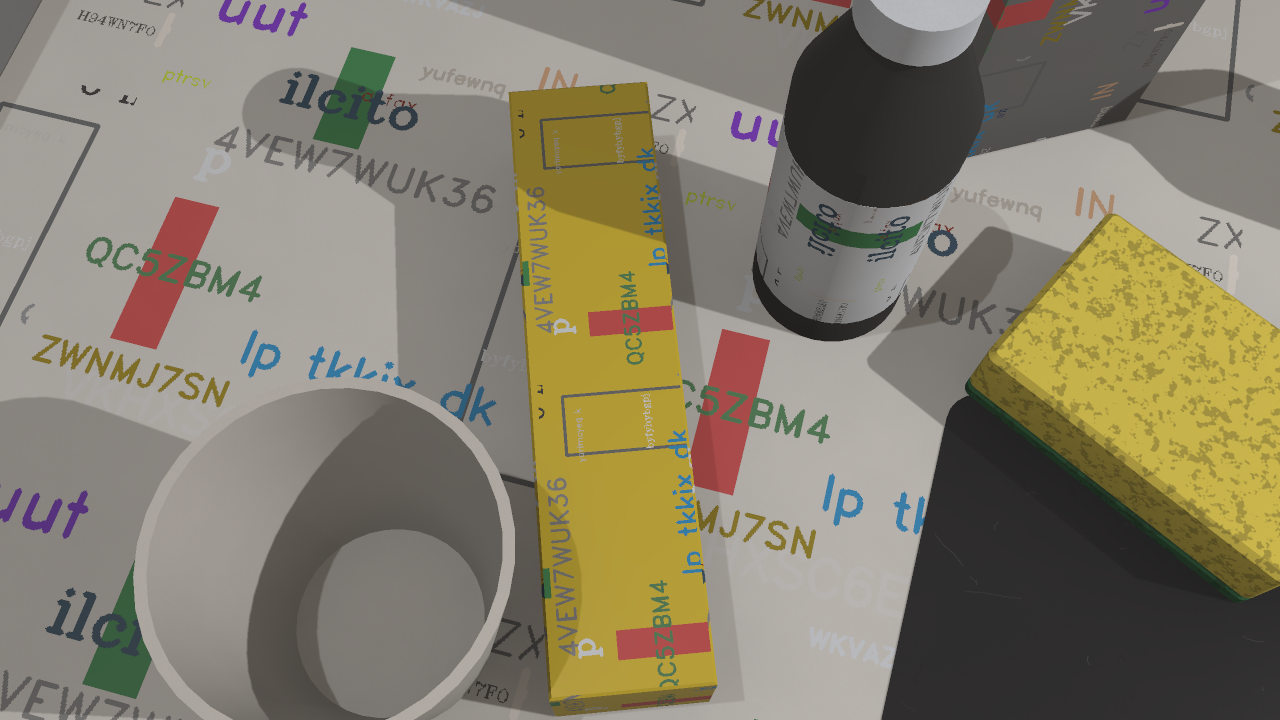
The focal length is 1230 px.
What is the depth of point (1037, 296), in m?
0.38
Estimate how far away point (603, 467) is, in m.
0.35
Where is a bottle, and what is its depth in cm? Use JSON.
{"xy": [866, 161], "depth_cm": 31.1}
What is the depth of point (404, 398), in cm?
30.5
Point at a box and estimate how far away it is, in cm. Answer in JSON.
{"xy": [607, 408], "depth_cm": 36.0}
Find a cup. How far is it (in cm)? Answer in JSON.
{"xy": [326, 558], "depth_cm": 37.7}
